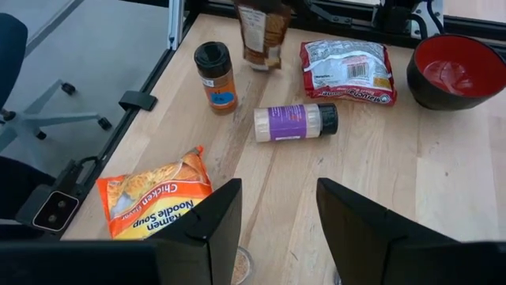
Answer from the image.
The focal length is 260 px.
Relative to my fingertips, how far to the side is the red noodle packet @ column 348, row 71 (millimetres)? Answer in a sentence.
In the left-right direction, the red noodle packet @ column 348, row 71 is displaced from the claw by 125 millimetres right.
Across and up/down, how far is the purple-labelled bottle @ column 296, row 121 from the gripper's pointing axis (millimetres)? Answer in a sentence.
The sideways and vertical offset from the gripper's axis to the purple-labelled bottle @ column 296, row 121 is 45 millimetres right and 35 millimetres down.
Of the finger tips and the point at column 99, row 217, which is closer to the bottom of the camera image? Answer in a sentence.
The point at column 99, row 217 is nearer the bottom of the camera image than the finger tips.
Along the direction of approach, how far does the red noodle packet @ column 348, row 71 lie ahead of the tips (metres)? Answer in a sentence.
In the gripper's forward direction, the gap from the tips to the red noodle packet @ column 348, row 71 measures 0.288 metres.
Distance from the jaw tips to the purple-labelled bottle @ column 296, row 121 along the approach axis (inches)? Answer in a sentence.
Along where the gripper points, the separation between its tips and the purple-labelled bottle @ column 296, row 121 is 9.1 inches.
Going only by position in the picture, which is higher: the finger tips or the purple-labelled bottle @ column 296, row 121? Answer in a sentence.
In the picture, the purple-labelled bottle @ column 296, row 121 appears higher than the finger tips.
